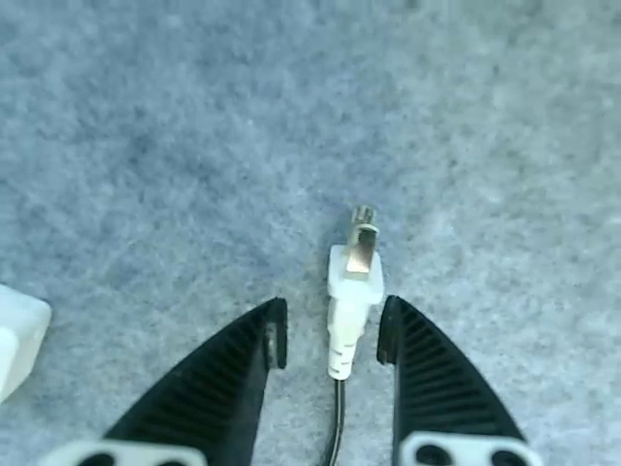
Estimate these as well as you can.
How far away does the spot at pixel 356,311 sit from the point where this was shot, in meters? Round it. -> 0.12 m
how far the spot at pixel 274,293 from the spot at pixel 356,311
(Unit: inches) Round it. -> 1 in
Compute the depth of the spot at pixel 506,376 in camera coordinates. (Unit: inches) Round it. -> 6 in
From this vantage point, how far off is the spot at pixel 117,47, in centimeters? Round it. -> 11 cm
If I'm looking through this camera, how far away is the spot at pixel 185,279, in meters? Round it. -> 0.13 m
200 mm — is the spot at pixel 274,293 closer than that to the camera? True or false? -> true
